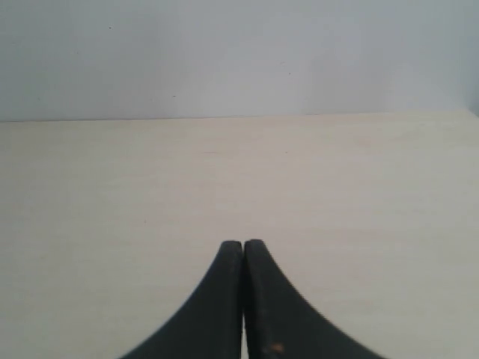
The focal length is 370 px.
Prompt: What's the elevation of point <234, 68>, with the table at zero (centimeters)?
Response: It's 9.3cm up.

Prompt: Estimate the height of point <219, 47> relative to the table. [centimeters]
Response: It's 12.9cm up.

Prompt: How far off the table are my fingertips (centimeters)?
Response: The drop is 18.8cm.

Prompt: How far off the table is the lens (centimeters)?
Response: It's 27.9cm up.

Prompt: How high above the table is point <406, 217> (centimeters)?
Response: It's 0.0cm up.

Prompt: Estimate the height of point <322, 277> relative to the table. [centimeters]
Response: It's 0.0cm up.

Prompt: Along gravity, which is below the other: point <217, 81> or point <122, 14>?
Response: Point <217, 81> is lower.

